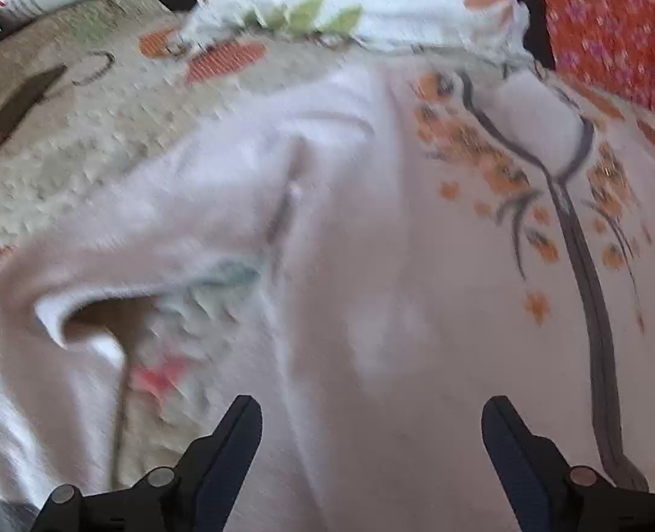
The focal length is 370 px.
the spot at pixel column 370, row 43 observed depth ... 36 cm
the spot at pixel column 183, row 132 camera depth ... 28 cm
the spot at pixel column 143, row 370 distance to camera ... 16 cm
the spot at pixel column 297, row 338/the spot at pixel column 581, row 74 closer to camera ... the spot at pixel column 297, row 338
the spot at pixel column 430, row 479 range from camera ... 14 cm
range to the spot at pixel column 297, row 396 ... 16 cm
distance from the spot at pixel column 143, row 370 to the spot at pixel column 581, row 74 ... 64 cm
